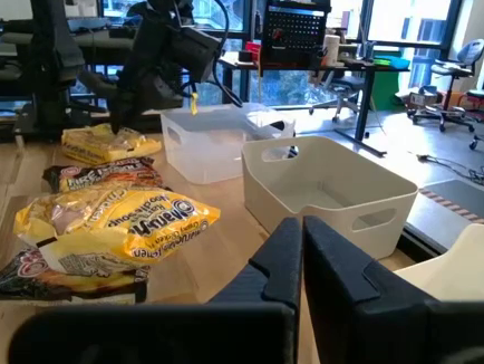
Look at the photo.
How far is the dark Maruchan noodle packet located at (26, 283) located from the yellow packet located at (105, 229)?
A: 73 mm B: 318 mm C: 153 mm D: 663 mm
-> A
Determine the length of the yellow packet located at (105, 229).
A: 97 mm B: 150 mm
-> B
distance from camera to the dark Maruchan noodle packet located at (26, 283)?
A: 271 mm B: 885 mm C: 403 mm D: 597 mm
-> A
